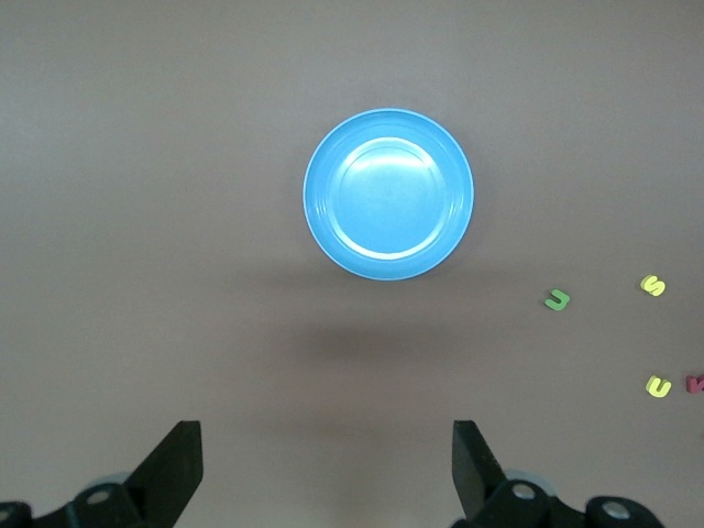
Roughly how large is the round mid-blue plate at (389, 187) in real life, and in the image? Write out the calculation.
Real size: about 19.7 cm
Edges: (388, 109), (388, 279)
Apparent size = 279 - 109 = 170 px
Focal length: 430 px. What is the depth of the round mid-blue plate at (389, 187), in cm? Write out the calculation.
Depth = focal length * real size / apparent size = 430 * 19.7 / 170 = 49.8 cm
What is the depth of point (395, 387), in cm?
56.4
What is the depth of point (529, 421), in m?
0.562
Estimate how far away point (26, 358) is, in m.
0.590
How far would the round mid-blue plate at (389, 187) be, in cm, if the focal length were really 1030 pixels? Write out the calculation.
Depth = focal length * real size / apparent size = 1030 * 19.7 / 170 = 119.4 cm
